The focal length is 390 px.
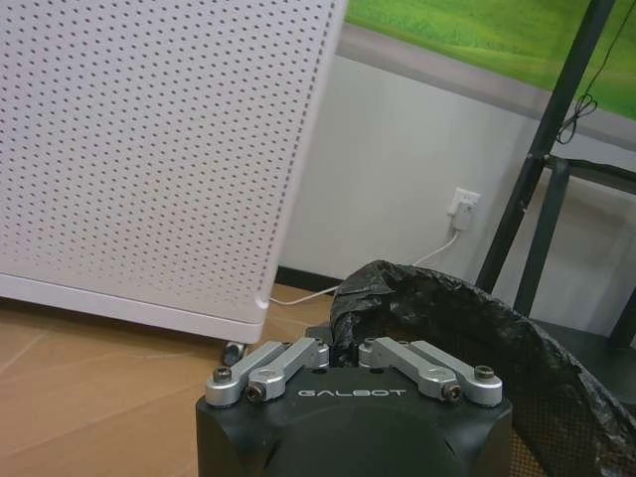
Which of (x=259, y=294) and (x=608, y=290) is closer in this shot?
(x=259, y=294)

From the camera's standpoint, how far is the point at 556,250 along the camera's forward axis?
1.29 m

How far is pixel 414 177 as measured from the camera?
1.18 meters

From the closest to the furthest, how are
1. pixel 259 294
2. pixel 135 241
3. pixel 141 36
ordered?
pixel 141 36
pixel 135 241
pixel 259 294

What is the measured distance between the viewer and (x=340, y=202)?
3.869 ft

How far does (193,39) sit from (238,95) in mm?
104

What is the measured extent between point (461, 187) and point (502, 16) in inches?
18.87

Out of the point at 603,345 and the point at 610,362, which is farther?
the point at 603,345

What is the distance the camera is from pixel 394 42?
1065mm

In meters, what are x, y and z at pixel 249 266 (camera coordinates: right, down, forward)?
(-0.125, 0.042, 0.699)

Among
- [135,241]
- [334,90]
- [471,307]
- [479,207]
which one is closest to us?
[471,307]

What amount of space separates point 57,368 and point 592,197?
149.4cm

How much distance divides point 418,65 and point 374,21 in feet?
0.56

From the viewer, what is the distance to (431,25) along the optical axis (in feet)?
3.48

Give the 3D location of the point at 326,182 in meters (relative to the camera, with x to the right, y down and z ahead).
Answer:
(0.019, -0.180, 1.158)

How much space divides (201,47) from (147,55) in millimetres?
82

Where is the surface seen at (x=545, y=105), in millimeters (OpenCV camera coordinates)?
(670, -409, 1154)

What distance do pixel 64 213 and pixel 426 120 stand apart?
93.7 centimetres

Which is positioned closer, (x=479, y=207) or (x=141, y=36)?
(x=141, y=36)

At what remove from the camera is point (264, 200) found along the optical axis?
66.9cm

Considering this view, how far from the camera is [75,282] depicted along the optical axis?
2.212 feet

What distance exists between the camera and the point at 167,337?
0.79 metres

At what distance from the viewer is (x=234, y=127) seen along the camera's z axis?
63.1cm
